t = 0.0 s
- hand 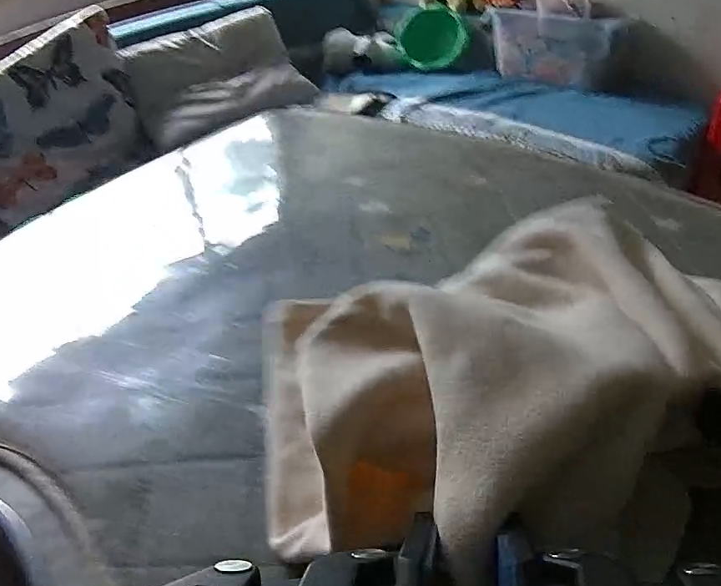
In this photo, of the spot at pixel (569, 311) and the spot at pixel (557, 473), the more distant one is the spot at pixel (569, 311).
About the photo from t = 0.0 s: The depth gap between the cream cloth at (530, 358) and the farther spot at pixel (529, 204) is 28.5 centimeters.
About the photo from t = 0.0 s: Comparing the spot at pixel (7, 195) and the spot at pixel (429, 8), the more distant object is the spot at pixel (429, 8).
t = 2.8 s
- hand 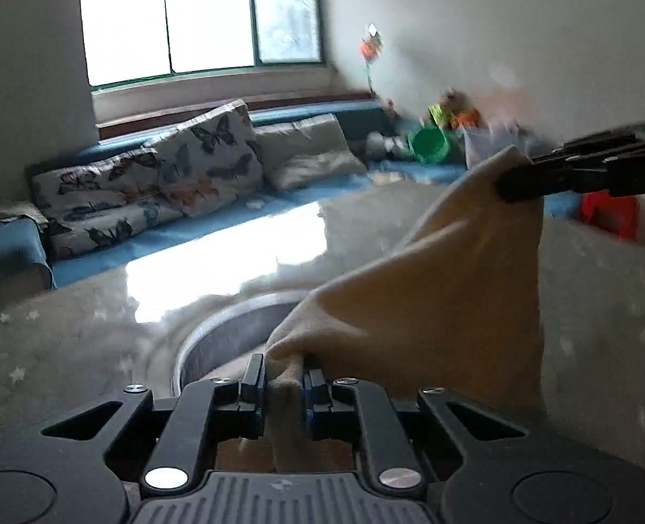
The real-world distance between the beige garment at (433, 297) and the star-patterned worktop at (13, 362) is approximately 45.3 centimeters.
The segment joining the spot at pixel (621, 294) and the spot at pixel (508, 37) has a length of 221.9 centimeters.
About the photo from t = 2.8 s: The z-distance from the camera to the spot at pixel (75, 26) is 147.3 centimeters.
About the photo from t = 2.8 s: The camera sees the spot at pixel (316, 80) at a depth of 318.7 centimeters.
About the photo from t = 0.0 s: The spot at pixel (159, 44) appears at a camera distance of 186.3 centimeters.
